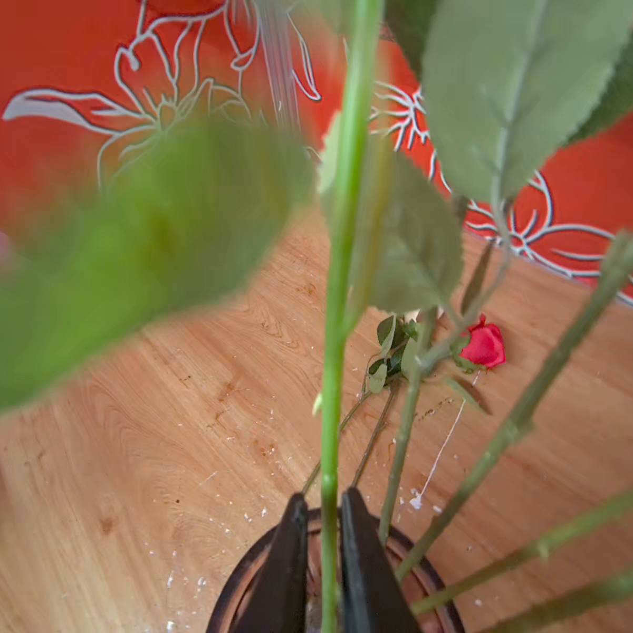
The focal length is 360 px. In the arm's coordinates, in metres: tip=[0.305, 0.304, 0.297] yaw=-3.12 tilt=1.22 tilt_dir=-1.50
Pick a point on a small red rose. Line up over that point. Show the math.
Small red rose: at (486, 350)
Going straight down, the gripper lands at: (321, 508)
Offset right in the image ~ 0.156 m
Offset up in the image ~ 0.205 m
Image right, in the arm's axes = (cos(yaw), sin(yaw)) = (cos(-3.12), sin(-3.12)) = (-1.000, -0.022)
Image up, in the arm's axes = (-sin(yaw), cos(yaw)) = (0.022, -1.000)
Move = offset right * image right + offset up * image up = 0.156 * (-1.000, -0.022) + 0.205 * (0.022, -1.000) = (-0.151, -0.208) m
Target = tip + move = (0.305, 0.304) + (-0.151, -0.208) = (0.154, 0.096) m
Distance to move = sqrt((-0.151)**2 + (-0.208)**2) = 0.257 m
Lined up already (within 0.02 m)? 0.257 >= 0.02, so no
